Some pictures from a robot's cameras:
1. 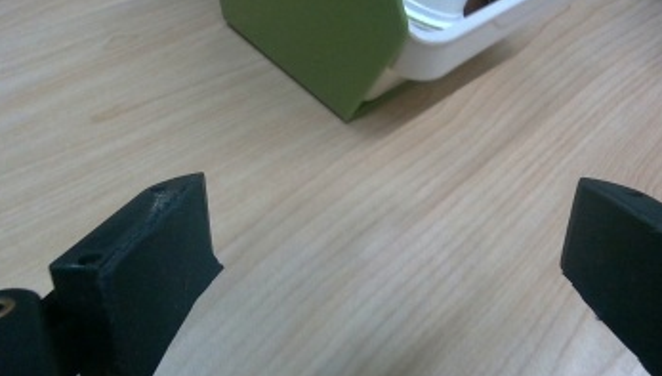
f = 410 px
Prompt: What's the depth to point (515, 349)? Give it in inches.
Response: 6 inches.

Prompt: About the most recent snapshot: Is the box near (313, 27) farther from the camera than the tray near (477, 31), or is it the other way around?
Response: The box.

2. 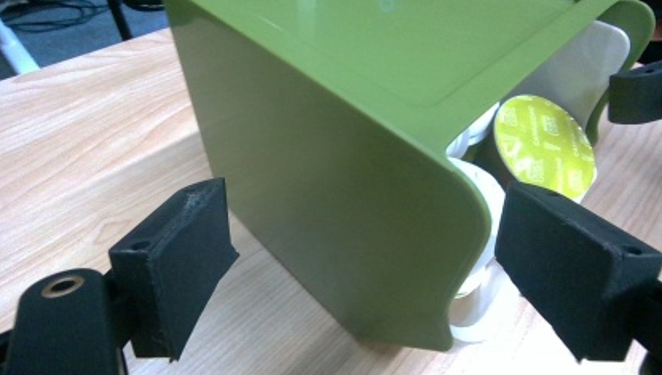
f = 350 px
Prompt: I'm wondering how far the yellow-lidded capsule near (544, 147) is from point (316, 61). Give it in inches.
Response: 5 inches.

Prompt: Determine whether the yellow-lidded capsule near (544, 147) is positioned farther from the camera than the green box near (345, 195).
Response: Yes.

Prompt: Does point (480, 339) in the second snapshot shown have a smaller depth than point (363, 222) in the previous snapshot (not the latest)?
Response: Yes.

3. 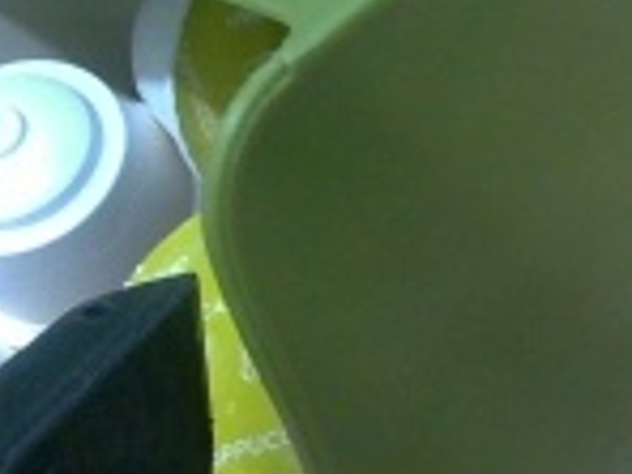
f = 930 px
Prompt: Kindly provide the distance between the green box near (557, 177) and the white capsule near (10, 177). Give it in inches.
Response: 4 inches.

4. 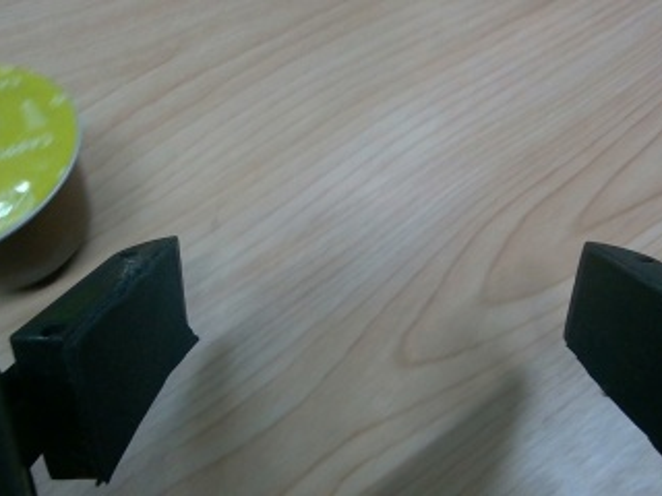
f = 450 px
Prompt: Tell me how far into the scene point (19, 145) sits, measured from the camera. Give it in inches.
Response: 4 inches.

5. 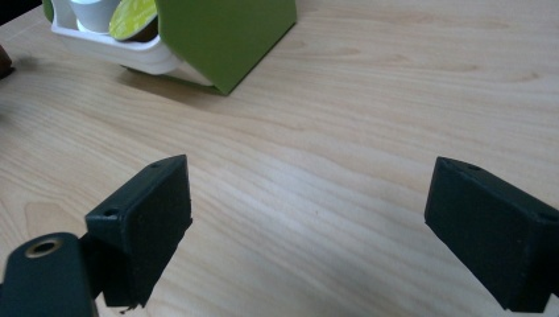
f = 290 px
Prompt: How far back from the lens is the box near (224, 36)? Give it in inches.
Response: 8 inches.

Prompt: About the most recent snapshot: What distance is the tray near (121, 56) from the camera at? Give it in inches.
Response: 7 inches.

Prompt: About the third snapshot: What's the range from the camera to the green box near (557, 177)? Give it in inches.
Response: 4 inches.

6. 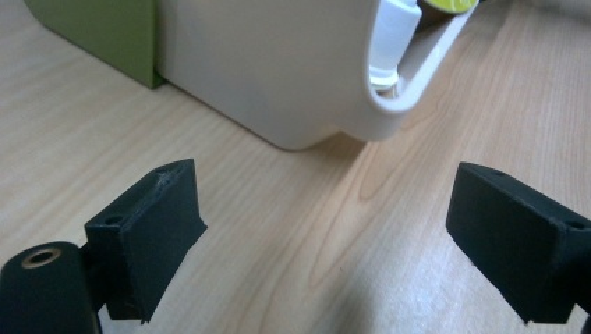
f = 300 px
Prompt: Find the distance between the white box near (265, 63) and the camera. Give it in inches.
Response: 5 inches.

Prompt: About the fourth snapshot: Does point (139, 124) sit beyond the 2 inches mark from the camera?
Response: Yes.

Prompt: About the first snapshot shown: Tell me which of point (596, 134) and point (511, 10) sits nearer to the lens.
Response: Point (511, 10).

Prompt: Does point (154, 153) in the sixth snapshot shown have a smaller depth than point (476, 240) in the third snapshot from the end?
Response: No.

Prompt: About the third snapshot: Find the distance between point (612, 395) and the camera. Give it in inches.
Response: 6 inches.

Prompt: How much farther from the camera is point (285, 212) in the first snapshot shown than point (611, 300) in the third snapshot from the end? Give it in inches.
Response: 4 inches.

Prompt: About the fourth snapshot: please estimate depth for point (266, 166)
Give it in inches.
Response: 5 inches.

